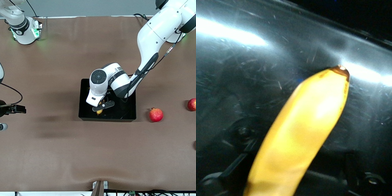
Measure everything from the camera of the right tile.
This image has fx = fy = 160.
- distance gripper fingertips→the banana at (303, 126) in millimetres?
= 82
